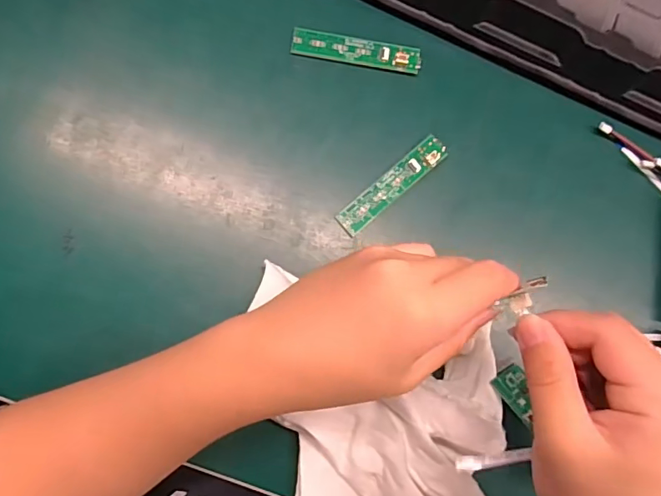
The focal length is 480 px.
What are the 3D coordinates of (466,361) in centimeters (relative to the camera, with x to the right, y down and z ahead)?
(8.1, 6.7, 28.9)

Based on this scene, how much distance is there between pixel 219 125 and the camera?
30.0cm

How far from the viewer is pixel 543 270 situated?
0.317 m

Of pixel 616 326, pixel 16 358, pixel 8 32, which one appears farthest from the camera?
pixel 8 32

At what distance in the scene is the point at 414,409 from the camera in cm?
26.1

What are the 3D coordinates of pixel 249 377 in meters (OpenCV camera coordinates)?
(-0.033, 0.053, 0.196)

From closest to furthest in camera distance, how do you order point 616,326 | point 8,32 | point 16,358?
point 616,326
point 16,358
point 8,32

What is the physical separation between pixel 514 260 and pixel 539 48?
13.7cm

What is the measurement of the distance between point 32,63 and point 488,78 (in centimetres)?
28.8

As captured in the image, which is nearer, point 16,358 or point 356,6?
point 16,358

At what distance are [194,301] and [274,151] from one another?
10.4 cm

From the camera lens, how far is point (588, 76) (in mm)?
315

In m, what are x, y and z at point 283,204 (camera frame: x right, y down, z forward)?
(-0.029, -0.027, 0.298)

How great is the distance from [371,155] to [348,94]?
0.140 ft

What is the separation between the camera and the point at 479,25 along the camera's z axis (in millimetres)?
313

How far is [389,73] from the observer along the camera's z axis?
31.5cm

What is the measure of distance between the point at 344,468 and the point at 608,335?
0.157 metres

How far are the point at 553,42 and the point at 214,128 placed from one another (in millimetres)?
218

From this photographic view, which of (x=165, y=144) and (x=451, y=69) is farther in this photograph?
(x=451, y=69)

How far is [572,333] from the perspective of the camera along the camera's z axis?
0.202 meters

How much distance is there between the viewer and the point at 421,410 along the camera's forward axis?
0.858 feet

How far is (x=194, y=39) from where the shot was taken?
0.302m

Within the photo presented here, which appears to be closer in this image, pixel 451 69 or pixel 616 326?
pixel 616 326
